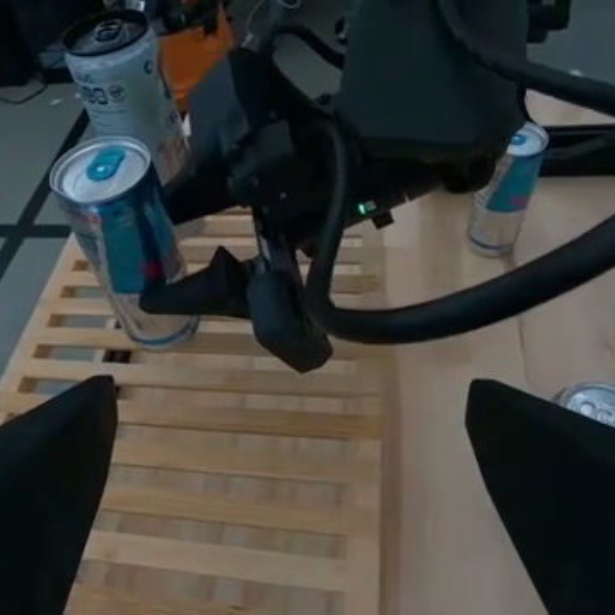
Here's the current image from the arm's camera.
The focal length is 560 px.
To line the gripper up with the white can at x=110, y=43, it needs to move 97mm left.
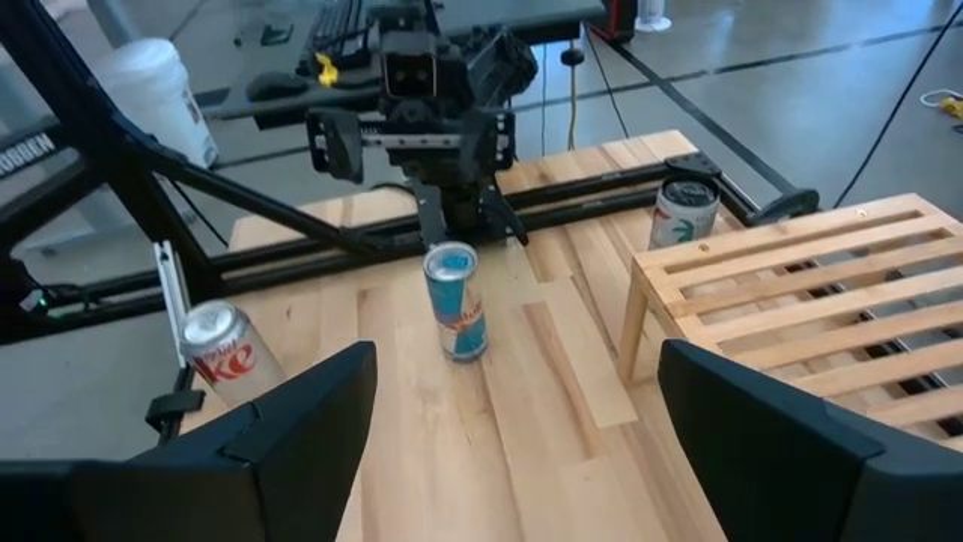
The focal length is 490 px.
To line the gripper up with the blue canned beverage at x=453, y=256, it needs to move 35mm left.
